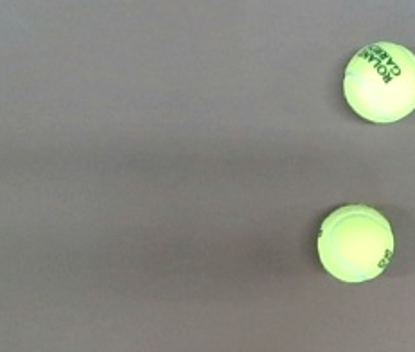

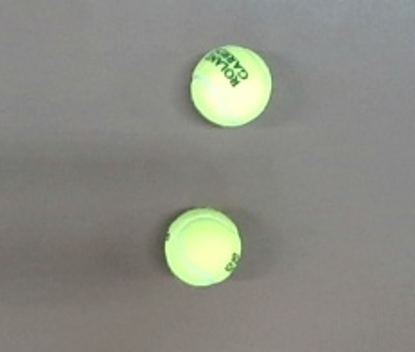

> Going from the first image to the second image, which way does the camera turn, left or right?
right
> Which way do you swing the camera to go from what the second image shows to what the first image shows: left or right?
left
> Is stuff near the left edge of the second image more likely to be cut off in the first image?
no
